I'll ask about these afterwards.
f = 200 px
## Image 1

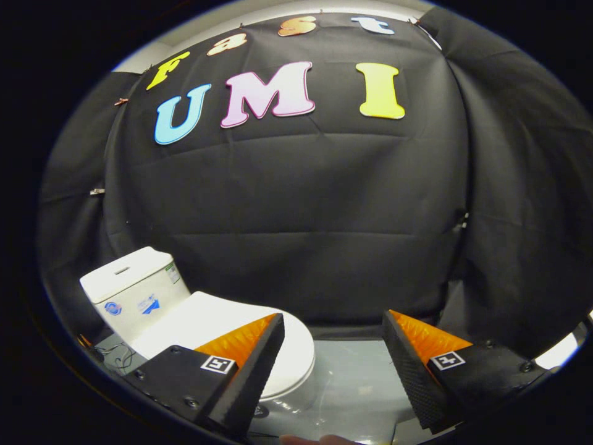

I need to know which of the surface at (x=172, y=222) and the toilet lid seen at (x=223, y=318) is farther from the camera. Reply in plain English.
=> My answer is the surface at (x=172, y=222).
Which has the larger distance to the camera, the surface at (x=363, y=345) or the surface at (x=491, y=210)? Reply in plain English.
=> The surface at (x=363, y=345) sits farther back.
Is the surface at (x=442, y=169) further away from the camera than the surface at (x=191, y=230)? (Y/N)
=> N
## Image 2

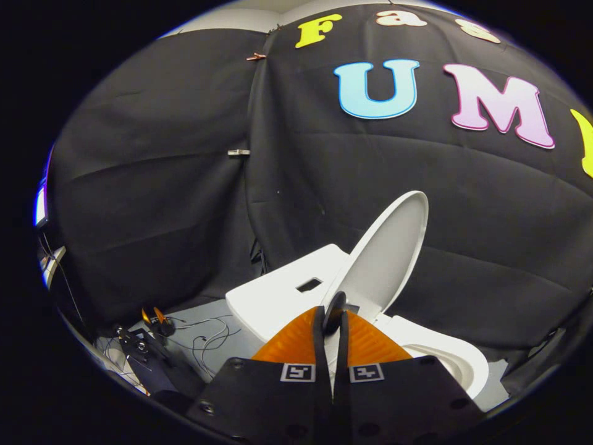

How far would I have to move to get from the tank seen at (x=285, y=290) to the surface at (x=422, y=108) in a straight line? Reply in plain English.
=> Around 71.7cm.
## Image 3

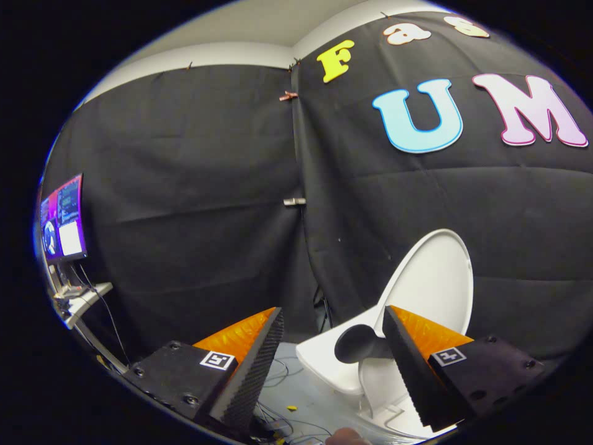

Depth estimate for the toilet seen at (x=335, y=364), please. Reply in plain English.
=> Its depth is about 25.3cm.
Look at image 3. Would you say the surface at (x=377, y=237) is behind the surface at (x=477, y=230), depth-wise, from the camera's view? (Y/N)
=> Y
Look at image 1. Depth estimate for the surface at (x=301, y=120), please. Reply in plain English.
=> Somewhere near 60.6cm.
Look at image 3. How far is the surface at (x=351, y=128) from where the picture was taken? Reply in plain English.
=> About 79.0cm from the camera.
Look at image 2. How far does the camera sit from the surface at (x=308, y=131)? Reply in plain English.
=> I'd estimate 78.2cm.
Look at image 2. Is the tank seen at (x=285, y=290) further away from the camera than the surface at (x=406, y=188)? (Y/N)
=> N
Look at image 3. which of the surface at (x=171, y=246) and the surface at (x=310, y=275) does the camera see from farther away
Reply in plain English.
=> The surface at (x=310, y=275), by depth.
